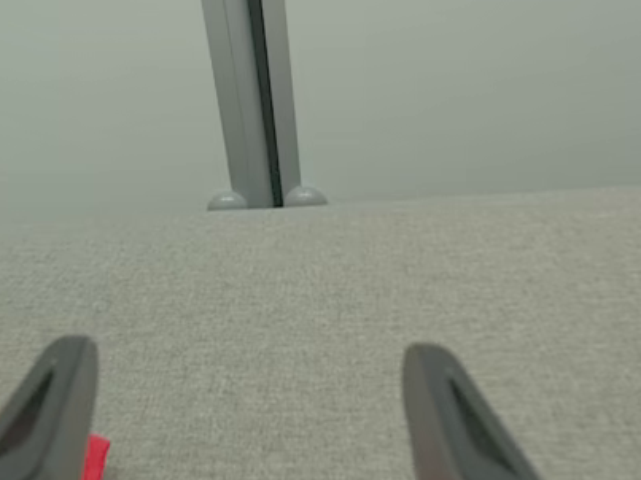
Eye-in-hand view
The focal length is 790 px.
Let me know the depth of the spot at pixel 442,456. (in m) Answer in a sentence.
The spot at pixel 442,456 appears at a camera distance of 0.085 meters.
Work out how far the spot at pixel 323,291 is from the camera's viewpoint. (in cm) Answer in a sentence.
From the lens, the spot at pixel 323,291 is about 31.1 centimeters away.
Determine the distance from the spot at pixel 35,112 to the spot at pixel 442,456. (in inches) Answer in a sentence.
The segment joining the spot at pixel 35,112 and the spot at pixel 442,456 has a length of 26.0 inches.
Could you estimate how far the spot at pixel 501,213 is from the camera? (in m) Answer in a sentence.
The spot at pixel 501,213 has a depth from the camera of 0.382 meters.
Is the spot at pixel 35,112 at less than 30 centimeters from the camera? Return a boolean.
False
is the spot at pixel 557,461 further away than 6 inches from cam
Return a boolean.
True
